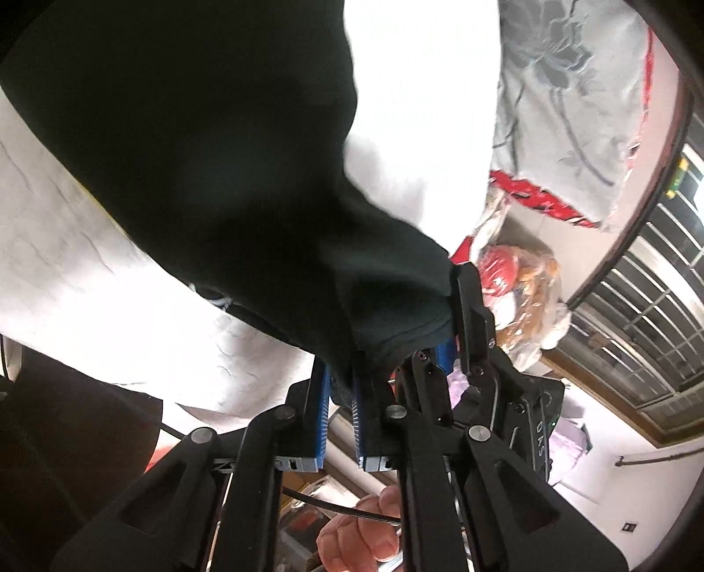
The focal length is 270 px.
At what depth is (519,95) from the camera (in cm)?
25.8

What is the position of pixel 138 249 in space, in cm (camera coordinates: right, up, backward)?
(-8.3, 1.7, -8.9)

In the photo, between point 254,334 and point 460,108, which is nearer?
point 254,334

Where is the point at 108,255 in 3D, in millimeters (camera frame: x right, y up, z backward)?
(-94, 14, -80)

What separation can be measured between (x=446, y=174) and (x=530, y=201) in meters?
0.385

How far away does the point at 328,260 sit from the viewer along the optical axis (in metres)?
0.119

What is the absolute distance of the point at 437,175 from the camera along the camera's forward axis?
24.5cm

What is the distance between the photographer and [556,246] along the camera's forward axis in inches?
30.57

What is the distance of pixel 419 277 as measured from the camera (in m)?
0.135

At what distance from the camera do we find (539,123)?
26.4 cm

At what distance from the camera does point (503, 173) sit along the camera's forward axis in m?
0.458

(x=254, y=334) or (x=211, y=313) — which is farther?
(x=254, y=334)

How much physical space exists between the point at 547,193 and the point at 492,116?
0.247 m

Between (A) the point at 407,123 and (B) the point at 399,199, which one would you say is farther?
(B) the point at 399,199

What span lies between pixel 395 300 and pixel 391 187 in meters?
0.107

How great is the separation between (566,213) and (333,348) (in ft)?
2.015

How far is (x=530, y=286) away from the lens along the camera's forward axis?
735 millimetres
